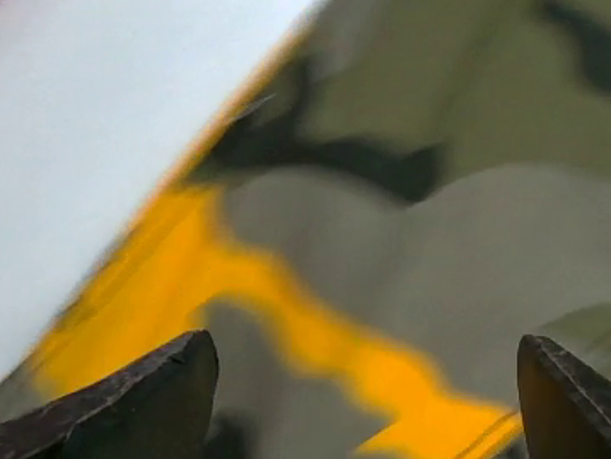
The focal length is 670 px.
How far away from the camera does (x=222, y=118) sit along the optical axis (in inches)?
10.47

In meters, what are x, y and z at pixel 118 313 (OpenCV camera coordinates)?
(-0.073, 0.034, 0.275)

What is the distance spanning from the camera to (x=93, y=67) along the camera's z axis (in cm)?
26.7

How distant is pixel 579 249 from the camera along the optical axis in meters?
0.262

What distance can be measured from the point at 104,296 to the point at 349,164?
0.359 feet

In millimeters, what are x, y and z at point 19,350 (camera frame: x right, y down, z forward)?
(-113, 49, 279)

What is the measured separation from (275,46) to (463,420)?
16.8 centimetres

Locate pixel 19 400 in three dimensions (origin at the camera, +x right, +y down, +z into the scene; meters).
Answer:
(-0.115, 0.069, 0.281)

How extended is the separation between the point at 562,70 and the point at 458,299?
3.89 inches

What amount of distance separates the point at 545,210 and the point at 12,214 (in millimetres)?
209

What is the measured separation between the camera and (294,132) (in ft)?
0.867

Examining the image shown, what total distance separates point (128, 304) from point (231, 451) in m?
0.073

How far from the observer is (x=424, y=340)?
0.269 metres

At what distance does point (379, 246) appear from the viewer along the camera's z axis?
0.267 m

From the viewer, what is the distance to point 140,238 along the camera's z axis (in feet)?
0.893

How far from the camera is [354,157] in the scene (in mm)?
264

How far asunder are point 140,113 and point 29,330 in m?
0.097

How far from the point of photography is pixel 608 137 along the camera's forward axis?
0.841 feet
